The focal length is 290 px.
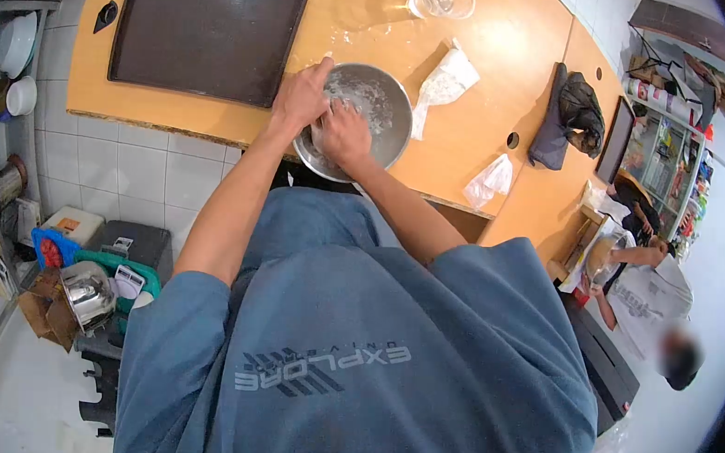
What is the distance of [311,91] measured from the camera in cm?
39.9

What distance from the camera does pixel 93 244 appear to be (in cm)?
84.7

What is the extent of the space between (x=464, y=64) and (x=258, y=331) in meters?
0.595

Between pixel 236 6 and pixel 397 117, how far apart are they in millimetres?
385

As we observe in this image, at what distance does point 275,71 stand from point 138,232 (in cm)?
120.0

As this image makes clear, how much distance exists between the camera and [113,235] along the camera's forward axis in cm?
99.1

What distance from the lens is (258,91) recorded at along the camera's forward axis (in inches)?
18.08

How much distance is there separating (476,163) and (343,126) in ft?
1.266

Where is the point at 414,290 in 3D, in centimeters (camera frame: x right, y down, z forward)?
(5.5, 6.6, 28.7)

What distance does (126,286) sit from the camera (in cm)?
87.0

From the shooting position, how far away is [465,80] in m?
0.517

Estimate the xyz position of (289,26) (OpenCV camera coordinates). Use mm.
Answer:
(-124, -364, 412)

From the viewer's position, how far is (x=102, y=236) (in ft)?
3.064

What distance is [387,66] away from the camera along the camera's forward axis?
506 millimetres

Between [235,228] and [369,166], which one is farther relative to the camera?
[369,166]

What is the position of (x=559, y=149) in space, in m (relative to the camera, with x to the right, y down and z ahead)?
(0.559, -0.202, 0.639)

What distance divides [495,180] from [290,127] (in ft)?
1.796

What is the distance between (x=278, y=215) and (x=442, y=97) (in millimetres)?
401

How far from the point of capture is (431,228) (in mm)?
372
